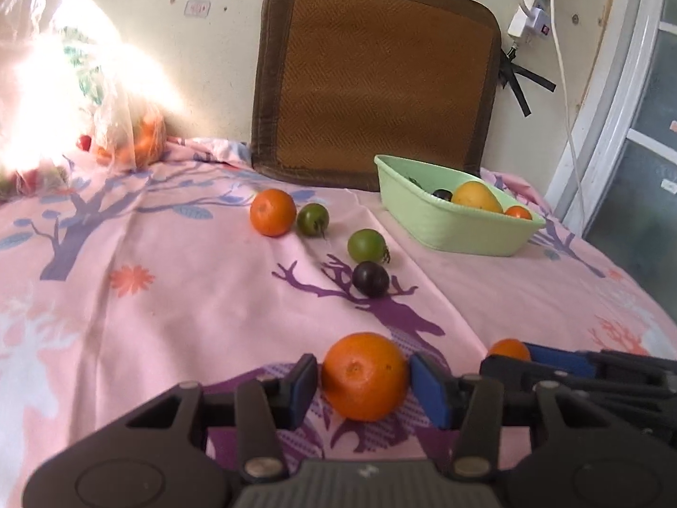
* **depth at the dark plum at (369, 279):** 23.4 centimetres.
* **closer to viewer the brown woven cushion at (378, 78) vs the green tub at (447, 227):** The green tub.
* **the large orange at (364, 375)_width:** 3.6 centimetres.
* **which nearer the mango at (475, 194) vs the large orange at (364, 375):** The large orange.
